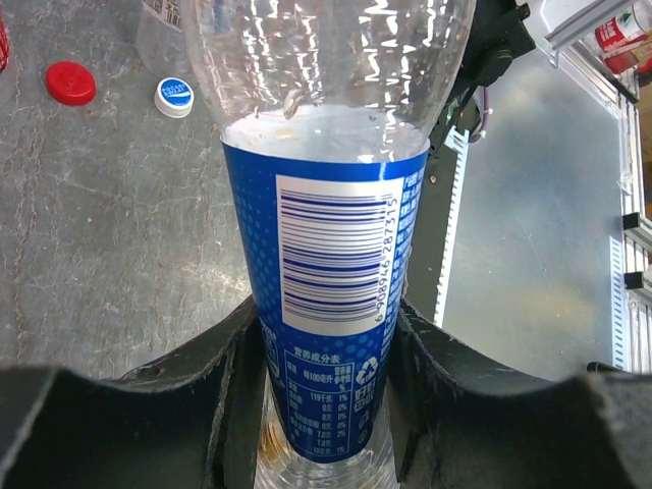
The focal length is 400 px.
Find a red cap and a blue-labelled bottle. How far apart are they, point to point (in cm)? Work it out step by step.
Red cap: pixel (68, 80), depth ~ 29.6 cm
Blue-labelled bottle: pixel (324, 91), depth ~ 7.1 cm
Offset across the image ~ 21.9 cm
Depth offset = 29.6 - 7.1 = 22.5 cm
Distance = sqrt(offset across the image**2 + depth offset**2) = sqrt(21.9**2 + 22.5**2) = 31.4 cm
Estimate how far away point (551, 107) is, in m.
0.67
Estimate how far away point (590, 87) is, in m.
0.77
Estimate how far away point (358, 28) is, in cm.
6.7
